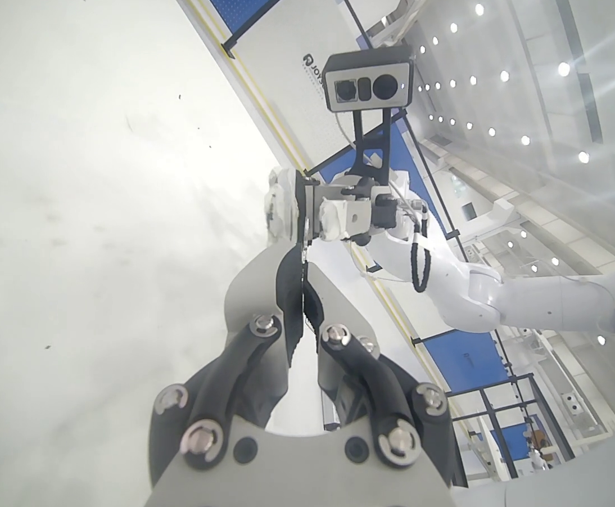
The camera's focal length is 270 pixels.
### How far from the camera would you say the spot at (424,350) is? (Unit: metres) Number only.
4.51

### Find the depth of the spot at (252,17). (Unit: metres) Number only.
2.51

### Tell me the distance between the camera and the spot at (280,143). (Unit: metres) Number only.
3.05

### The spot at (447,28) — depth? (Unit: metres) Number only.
5.53

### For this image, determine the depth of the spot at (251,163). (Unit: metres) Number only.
0.48

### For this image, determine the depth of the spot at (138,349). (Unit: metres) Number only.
0.18

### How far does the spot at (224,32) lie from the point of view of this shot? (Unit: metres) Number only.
2.60

